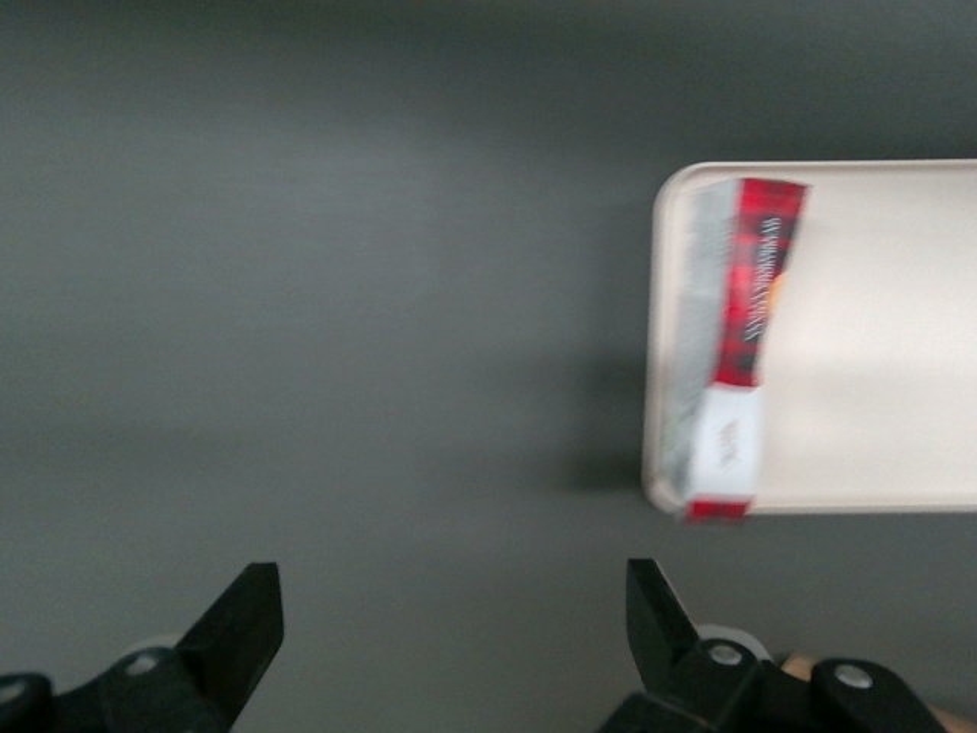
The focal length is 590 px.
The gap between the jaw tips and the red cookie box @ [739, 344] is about 0.28 meters.
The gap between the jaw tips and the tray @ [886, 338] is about 0.43 meters.
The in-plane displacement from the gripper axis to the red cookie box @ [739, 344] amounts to 0.17 meters to the right and 0.04 meters up.
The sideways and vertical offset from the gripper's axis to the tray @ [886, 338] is 0.31 meters to the right and 0.03 meters up.
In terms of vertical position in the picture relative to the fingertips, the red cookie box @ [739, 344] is further up.
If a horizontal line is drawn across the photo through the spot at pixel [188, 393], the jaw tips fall below it.
